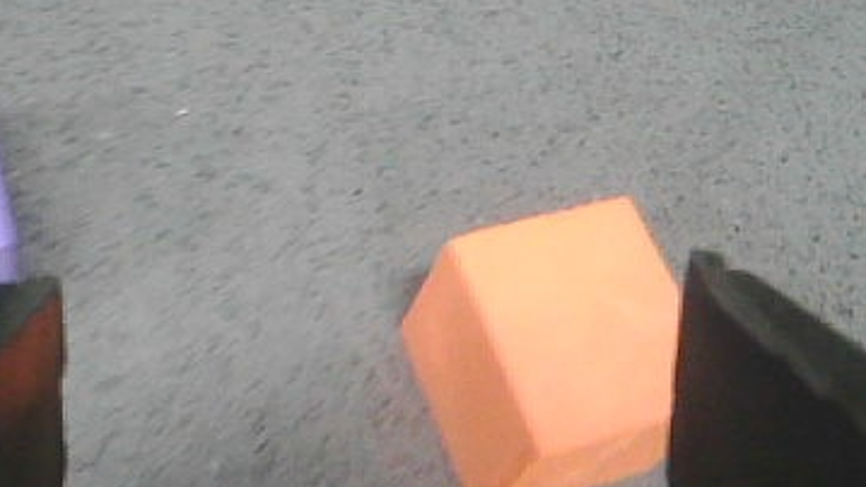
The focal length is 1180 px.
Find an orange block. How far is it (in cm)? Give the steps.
Position in the image: (539, 329)
Edge pixels: (511, 224), (598, 485)
Span in the image = √((598 − 511)² + (485 − 224)²) = 275 px
Real span ≈ 7.9 cm
Distance from the camera = focal length × real span ÷ span in the image = 1180 × 7.9 ÷ 275 = 33.9 cm
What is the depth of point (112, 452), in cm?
32.9
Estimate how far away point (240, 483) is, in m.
0.331
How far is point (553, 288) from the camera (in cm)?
31.8
